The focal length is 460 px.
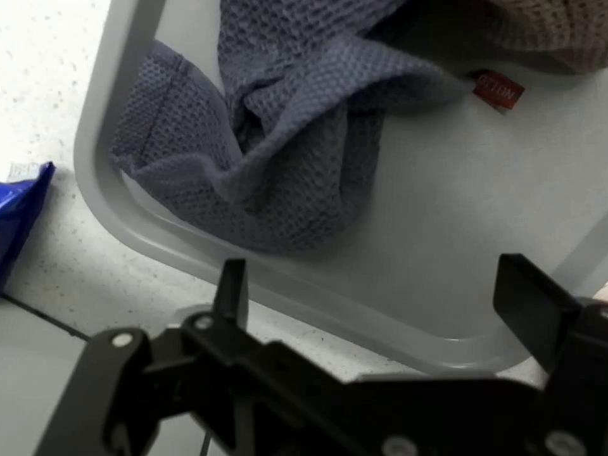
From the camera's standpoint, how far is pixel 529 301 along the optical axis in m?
0.141

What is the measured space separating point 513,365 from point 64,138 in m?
0.310

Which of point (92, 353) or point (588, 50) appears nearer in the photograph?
point (92, 353)

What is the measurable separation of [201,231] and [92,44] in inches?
4.67

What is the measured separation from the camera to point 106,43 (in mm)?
221

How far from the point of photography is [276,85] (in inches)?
7.30

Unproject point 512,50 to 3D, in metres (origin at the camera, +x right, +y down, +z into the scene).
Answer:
(0.103, -0.087, 0.232)

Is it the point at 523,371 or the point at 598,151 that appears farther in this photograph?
the point at 523,371

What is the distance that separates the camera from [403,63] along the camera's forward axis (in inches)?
6.38

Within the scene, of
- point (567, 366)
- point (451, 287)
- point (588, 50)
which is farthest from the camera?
point (451, 287)

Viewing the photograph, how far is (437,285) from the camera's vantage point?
29.7 centimetres

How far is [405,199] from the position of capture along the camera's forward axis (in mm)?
270

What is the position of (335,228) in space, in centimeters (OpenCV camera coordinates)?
(1.4, 0.0, 20.9)

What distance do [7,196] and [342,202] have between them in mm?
177

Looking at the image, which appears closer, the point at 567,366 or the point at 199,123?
the point at 567,366

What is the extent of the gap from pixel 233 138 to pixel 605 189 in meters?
0.207

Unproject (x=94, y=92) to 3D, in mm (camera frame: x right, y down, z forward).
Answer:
(-107, -69, 232)

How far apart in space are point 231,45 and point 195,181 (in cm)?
6.8

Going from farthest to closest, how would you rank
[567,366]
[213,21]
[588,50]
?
[213,21]
[588,50]
[567,366]

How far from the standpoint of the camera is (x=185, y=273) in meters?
0.302

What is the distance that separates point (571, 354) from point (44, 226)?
29.4 cm

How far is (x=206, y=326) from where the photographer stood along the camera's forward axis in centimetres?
10.9

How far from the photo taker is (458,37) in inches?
9.04
